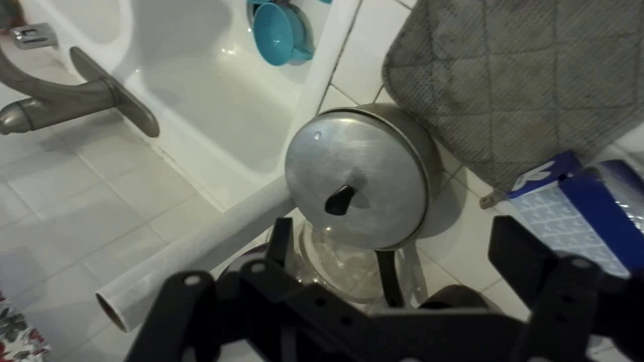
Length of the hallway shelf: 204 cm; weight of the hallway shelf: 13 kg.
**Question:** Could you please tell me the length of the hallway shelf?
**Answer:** The hallway shelf is 204 cm long.

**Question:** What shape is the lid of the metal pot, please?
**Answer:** Round

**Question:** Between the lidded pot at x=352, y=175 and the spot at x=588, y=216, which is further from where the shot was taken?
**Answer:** The lidded pot

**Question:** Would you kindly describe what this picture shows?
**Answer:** A robot's black gripper is above a tiled kitchen counter beside a white sink, with a lidded metal pot, a grey quilted mat, a long pale tube and some blue packaging nearby.

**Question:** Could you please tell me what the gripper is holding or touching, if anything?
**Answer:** Nothing that can be clearly seen

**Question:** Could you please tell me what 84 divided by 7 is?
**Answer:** 12

